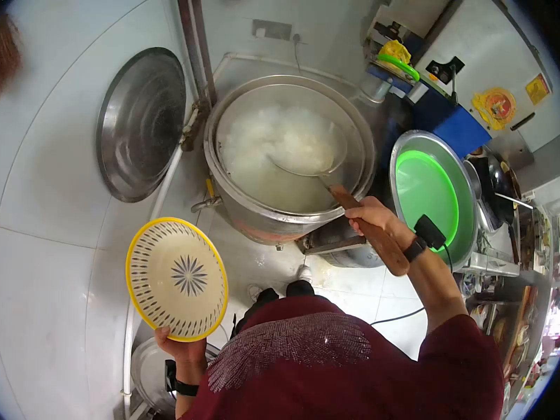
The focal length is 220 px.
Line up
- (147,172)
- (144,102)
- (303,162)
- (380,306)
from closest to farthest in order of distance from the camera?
(144,102) < (147,172) < (303,162) < (380,306)

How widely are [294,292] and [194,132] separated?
87.8 centimetres

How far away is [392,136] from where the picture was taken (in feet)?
2.092

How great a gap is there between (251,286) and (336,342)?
3.565ft

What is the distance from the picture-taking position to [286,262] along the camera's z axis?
1.282m

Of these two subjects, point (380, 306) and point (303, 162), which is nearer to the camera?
point (303, 162)

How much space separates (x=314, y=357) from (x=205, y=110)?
815 millimetres

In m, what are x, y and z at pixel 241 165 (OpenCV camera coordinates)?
(-0.118, -0.138, 0.652)

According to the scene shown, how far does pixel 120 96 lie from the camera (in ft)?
1.031

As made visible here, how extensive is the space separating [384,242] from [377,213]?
0.200 feet

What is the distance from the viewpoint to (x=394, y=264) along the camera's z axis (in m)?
0.296

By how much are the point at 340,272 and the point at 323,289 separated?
18.8cm

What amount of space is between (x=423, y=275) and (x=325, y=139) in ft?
1.747

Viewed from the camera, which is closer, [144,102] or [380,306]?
[144,102]

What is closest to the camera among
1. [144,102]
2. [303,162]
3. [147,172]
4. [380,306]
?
[144,102]

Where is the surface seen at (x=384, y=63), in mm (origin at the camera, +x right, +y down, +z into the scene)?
(231, -312, 340)

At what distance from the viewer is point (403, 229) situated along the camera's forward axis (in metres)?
0.334

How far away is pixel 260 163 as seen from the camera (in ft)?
2.134

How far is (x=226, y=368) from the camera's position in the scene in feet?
0.658

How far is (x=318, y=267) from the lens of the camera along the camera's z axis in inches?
51.28

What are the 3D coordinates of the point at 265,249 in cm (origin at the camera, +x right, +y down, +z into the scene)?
(-8.4, 23.4, 126.0)

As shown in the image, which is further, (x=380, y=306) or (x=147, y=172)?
(x=380, y=306)

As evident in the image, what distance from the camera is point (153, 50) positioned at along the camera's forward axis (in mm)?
363
